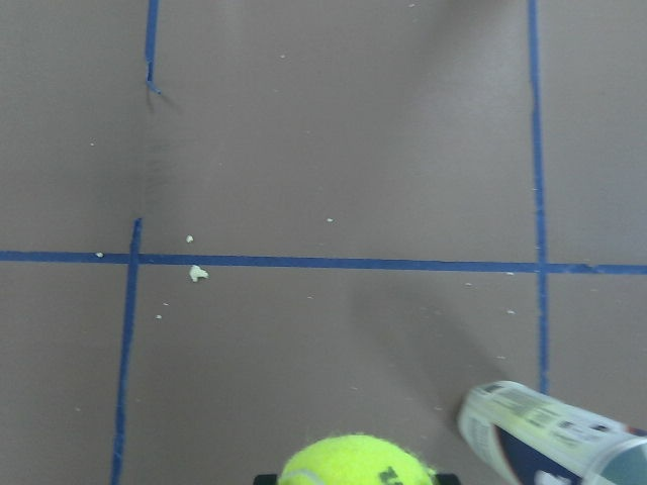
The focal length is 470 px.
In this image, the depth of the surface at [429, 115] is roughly 47.9 cm.
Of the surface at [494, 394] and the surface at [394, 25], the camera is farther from the surface at [394, 25].
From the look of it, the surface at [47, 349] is 43.0 cm from the camera.
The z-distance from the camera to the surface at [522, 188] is 47.6 cm.
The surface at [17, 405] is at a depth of 42.2 cm.
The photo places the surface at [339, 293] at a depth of 45.3 cm.
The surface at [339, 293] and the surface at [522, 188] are 21.4 cm apart.
